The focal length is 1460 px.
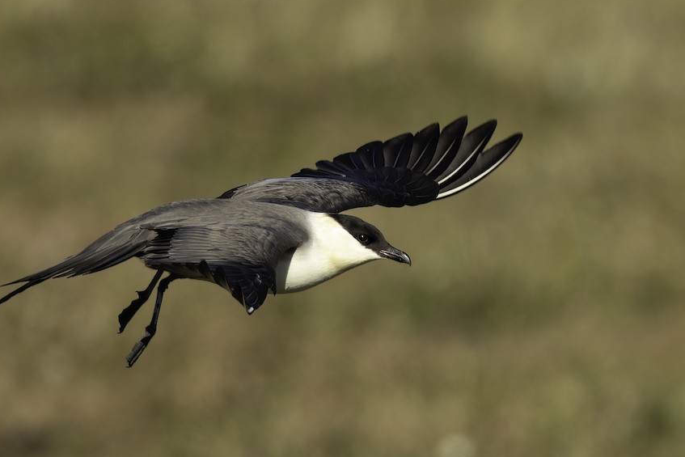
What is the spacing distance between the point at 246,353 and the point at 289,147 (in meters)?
3.05

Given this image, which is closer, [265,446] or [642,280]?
[265,446]

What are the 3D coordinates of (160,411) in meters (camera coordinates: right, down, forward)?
(-1.51, 1.52, 12.10)

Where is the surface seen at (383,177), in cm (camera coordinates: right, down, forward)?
(17, -21, 597)

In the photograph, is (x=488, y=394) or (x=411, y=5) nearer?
(x=488, y=394)

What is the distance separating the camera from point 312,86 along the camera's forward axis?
641 inches

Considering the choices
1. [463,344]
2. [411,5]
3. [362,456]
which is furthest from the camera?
[411,5]

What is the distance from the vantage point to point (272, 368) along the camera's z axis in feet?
41.9

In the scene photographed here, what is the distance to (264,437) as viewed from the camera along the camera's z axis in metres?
11.3

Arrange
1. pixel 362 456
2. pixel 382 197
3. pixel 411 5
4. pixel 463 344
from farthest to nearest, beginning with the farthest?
pixel 411 5 → pixel 463 344 → pixel 362 456 → pixel 382 197

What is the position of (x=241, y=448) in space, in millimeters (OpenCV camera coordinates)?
(-772, 1681, 11146)

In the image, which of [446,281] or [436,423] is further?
[446,281]

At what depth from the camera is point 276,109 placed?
627 inches

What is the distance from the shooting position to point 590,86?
16.9 m

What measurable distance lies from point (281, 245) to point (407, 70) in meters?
12.2

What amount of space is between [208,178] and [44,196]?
167cm

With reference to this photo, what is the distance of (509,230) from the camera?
14219 millimetres

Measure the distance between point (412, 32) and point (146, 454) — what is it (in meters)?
7.23

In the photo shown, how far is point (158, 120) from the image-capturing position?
1577 cm

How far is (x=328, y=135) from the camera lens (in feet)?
50.8

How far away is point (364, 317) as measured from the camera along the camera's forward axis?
13.5 meters

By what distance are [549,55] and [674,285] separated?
12.5 feet

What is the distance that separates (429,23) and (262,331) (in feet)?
17.6
